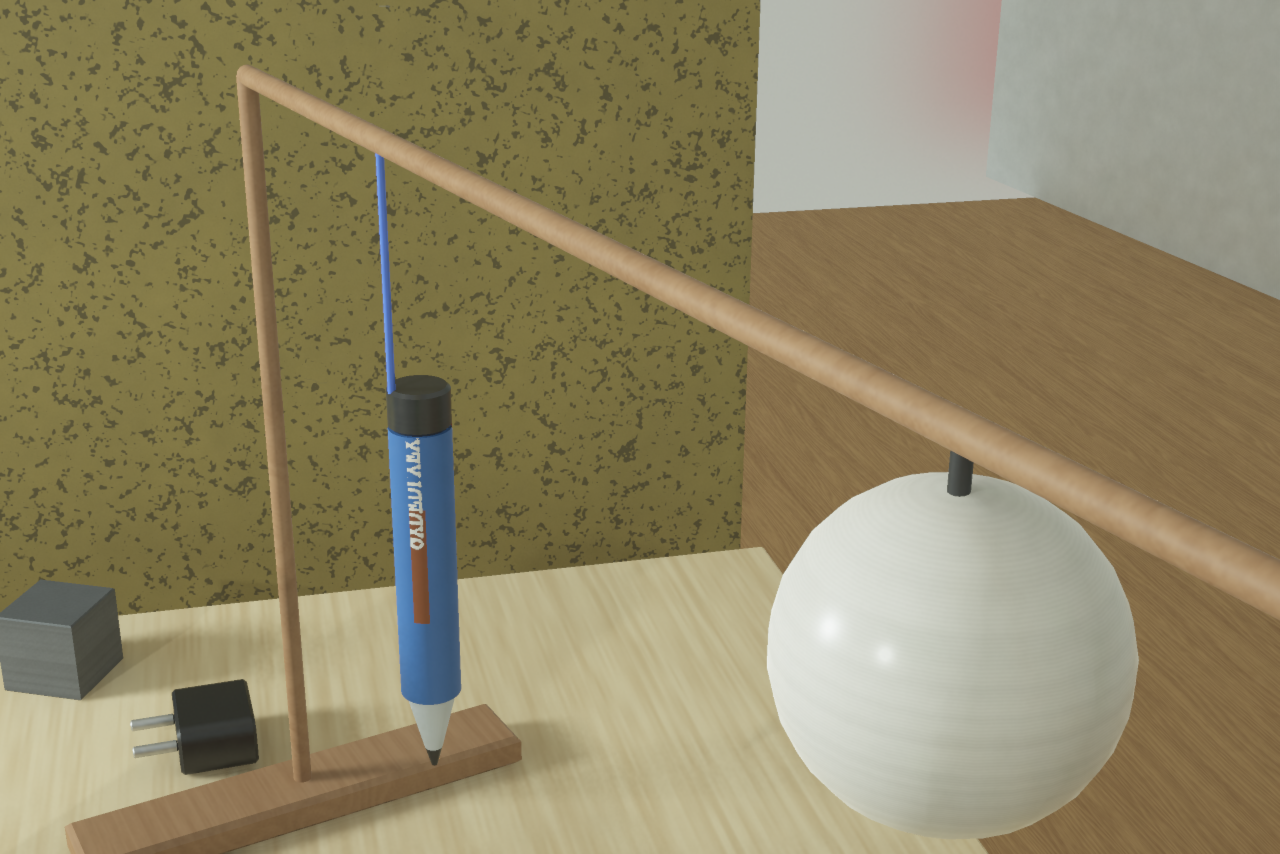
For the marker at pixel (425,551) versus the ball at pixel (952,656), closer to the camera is the ball.
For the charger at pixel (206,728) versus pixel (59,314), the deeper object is pixel (59,314).
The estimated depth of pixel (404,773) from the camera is 591 millimeters.
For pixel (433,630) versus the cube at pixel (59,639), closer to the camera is pixel (433,630).
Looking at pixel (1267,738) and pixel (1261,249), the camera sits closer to pixel (1267,738).
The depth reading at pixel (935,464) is 3272 millimeters.
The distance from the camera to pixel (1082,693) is 224 millimeters.
